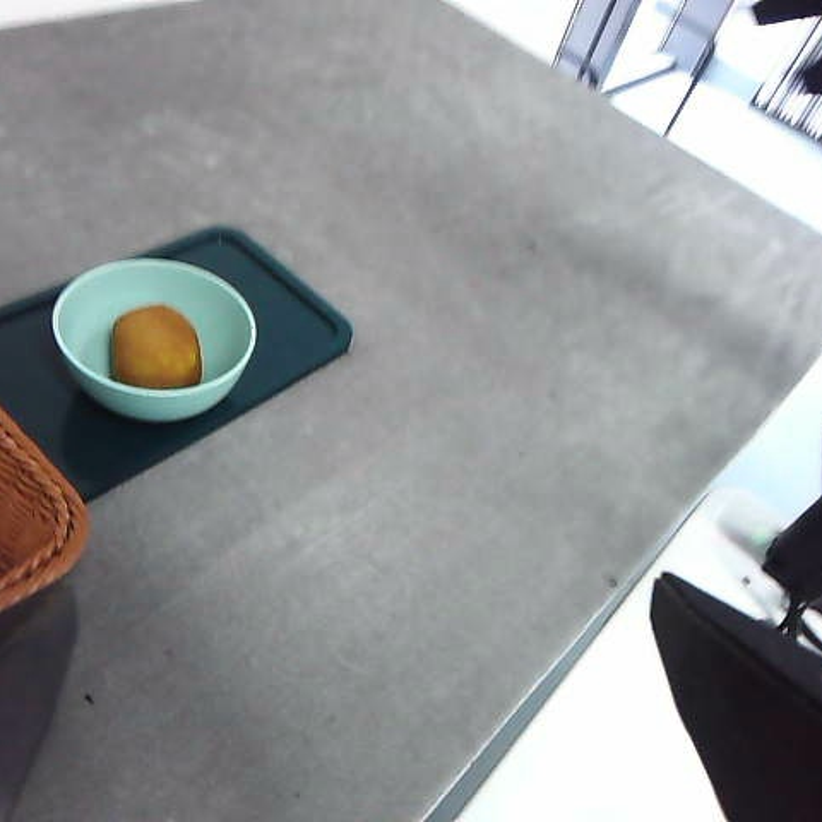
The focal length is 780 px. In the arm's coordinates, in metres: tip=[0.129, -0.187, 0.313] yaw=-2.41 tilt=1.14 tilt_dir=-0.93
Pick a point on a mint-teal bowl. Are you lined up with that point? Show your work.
Mint-teal bowl: at (112, 290)
Spot straight below the gripper: below the picture
Gap right in the picture ~ -0.126 m
Gap up in the picture ~ 0.352 m
Picture right, in the arm's axes = (cos(yaw), sin(yaw)) = (cos(-2.41), sin(-2.41)) = (-0.744, -0.668)
Picture up, in the arm's axes = (-sin(yaw), cos(yaw)) = (0.668, -0.744)
Move = gap right * picture right + gap up * picture up = -0.126 * (-0.744, -0.668) + 0.352 * (0.668, -0.744) = (0.329, -0.178) m
New position = tip + move = (0.129, -0.187) + (0.329, -0.178) = (0.458, -0.365) m
Length of the move = sqrt(0.329**2 + (-0.178)**2) = 0.374 m
Lined up (within 0.02 m)? 0.374 >= 0.02, so no
